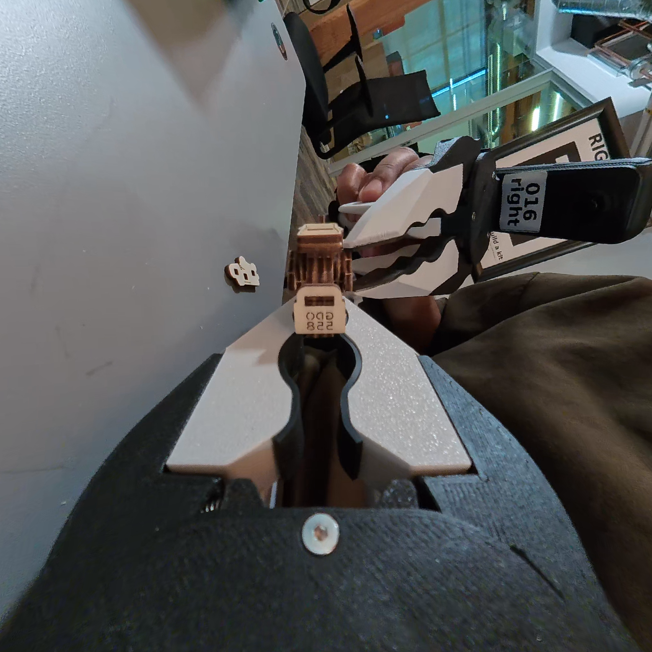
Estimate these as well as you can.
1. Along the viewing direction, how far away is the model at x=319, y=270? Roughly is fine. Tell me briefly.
4 in, roughly.
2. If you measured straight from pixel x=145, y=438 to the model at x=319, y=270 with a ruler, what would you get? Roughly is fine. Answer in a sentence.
I'd say 3 in.
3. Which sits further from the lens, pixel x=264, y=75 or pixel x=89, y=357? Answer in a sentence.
Pixel x=264, y=75 is the more distant one.
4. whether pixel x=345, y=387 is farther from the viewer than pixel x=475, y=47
nope
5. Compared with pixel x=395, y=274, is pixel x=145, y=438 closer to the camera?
yep
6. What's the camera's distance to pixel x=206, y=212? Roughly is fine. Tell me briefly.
Somewhere near 6 in.
